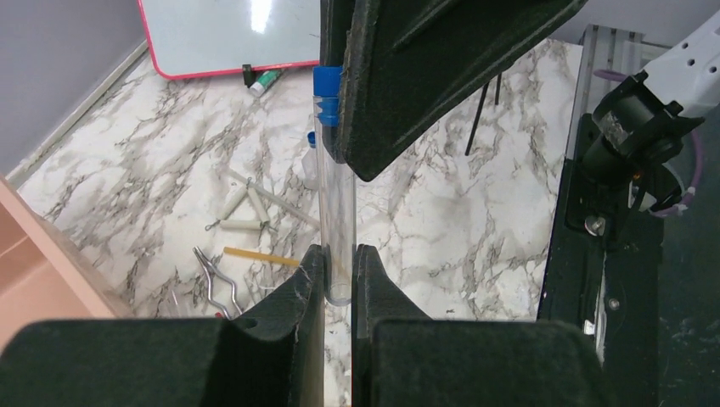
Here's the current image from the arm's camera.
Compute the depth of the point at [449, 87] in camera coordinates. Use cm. approximately 10.7 centimetres
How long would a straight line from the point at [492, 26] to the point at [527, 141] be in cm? approximately 47.4 centimetres
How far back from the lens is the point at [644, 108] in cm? approximately 37.1 centimetres
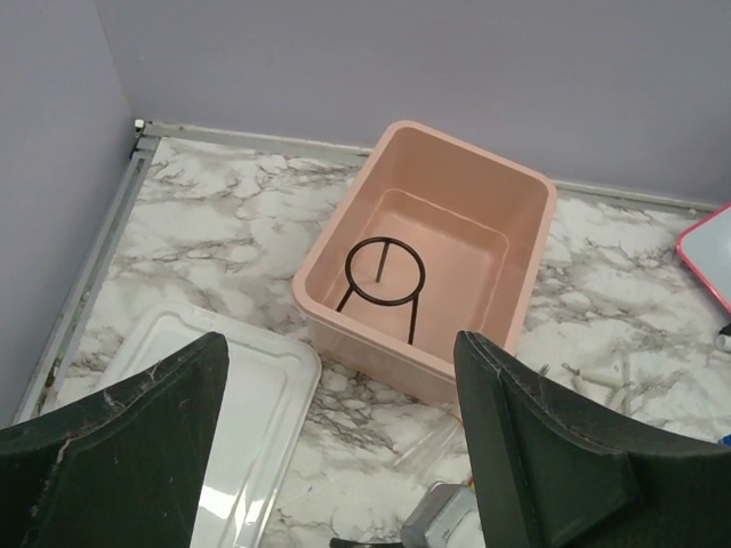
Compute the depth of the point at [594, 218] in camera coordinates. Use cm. approximately 76.1 centimetres
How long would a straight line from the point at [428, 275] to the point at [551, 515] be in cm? approximately 58.3 centimetres
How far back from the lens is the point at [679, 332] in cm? approximately 66.8 centimetres
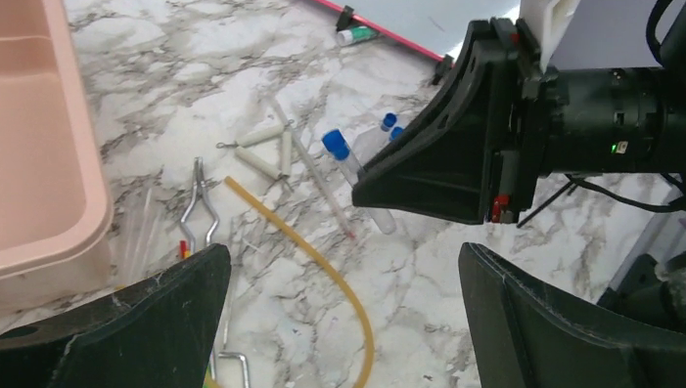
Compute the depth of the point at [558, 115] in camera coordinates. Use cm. approximately 19.8 centimetres
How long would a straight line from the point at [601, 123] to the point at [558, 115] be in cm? approximately 2.1 centimetres
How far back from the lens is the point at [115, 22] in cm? approximately 50.6 centimetres
